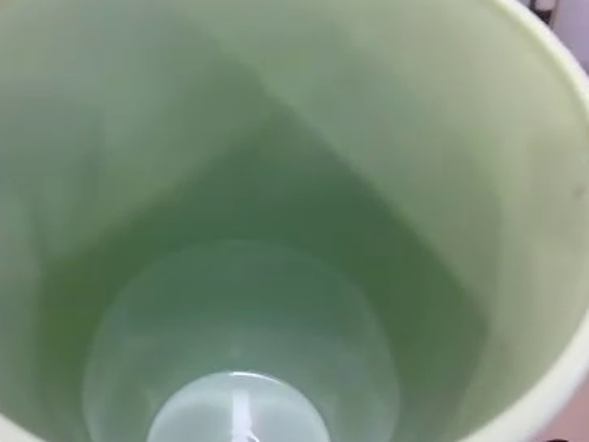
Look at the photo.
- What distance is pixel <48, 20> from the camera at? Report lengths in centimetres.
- Roughly 10.8 centimetres from the viewpoint.
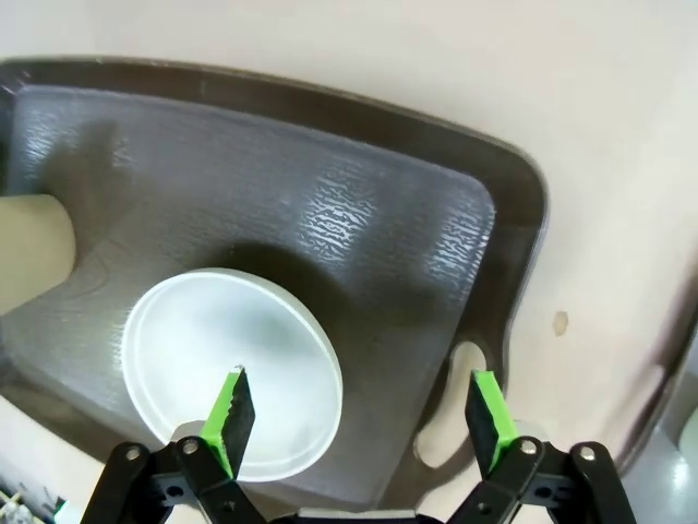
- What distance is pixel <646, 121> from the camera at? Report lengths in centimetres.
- Roughly 15.3 centimetres from the viewpoint.
